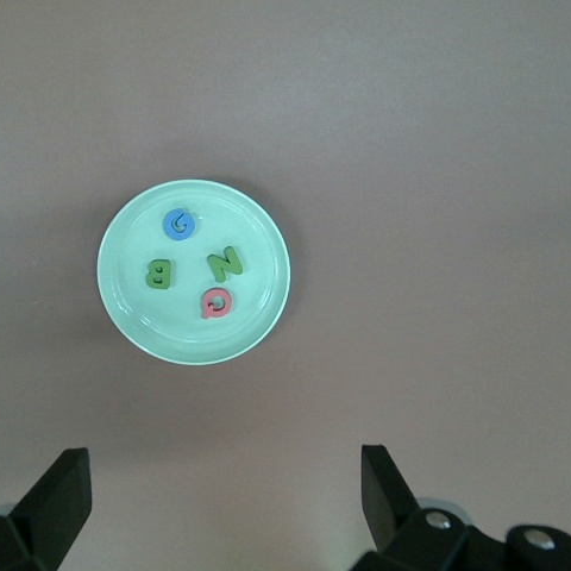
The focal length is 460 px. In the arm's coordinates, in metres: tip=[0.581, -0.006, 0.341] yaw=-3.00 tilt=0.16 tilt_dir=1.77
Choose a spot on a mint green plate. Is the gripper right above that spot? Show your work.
Mint green plate: pixel (167, 321)
Where the gripper would land: (239, 255)
Gap right in the image ≈ -0.081 m
Gap up in the image ≈ -0.072 m
Image right, in the arm's axes = (cos(yaw), sin(yaw)) = (cos(-3.00), sin(-3.00)) = (-0.990, -0.141)
Image up, in the arm's axes = (-sin(yaw), cos(yaw)) = (0.141, -0.990)
Move = gap right × image right + gap up × image up = -0.081 × (-0.990, -0.141) + (-0.072) × (0.141, -0.990) = (0.070, 0.083) m
Target = tip + move = (0.581, -0.006) + (0.070, 0.083) = (0.651, 0.077) m
Length of the move = √(0.070² + 0.083²) = 0.109 m
Lined up (within 0.02 m)? 0.109 ≥ 0.02, so no
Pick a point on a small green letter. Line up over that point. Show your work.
Small green letter: pixel (231, 264)
Where the gripper would land: (239, 255)
Gap right in the image ≈ -0.008 m
Gap up in the image ≈ -0.009 m
Image right, in the arm's axes = (cos(yaw), sin(yaw)) = (cos(-3.00), sin(-3.00)) = (-0.990, -0.141)
Image up, in the arm's axes = (-sin(yaw), cos(yaw)) = (0.141, -0.990)
Move = gap right × image right + gap up × image up = -0.008 × (-0.990, -0.141) + (-0.009) × (0.141, -0.990) = (0.007, 0.010) m
Target = tip + move = (0.581, -0.006) + (0.007, 0.010) = (0.588, 0.004) m
Length of the move = √(0.007² + 0.010²) = 0.012 m
Lined up to begin with (within 0.02 m)? 0.012 < 0.02, so yes
